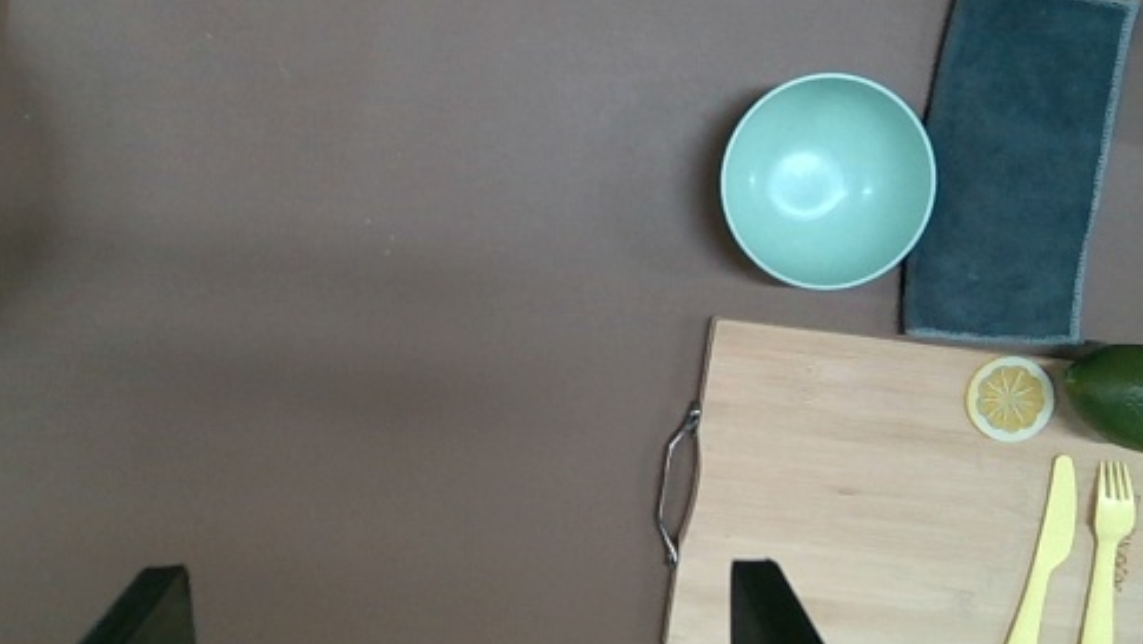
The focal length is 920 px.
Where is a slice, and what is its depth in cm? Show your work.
Location: (1007, 399)
Opposite edges: (979, 428), (1041, 367)
Size in the image = sqrt((1041 - 979)^2 + (428 - 367)^2) = 87 px
Real size ≈ 5.8 cm
Distance from the camera = focal length * real size / size in the image = 920 * 5.8 / 87 = 61.3 cm
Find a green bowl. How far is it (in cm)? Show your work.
Location: (830, 171)
Opposite edges: (828, 74), (828, 288)
Size in the image = 288 - 74 = 214 px
Real size ≈ 13.5 cm
Distance from the camera = focal length * real size / size in the image = 920 * 13.5 / 214 = 58.0 cm
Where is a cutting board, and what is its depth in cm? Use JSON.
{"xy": [844, 470], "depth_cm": 61.9}
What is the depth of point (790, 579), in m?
0.626
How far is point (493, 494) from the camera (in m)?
0.633
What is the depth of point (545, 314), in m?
0.622
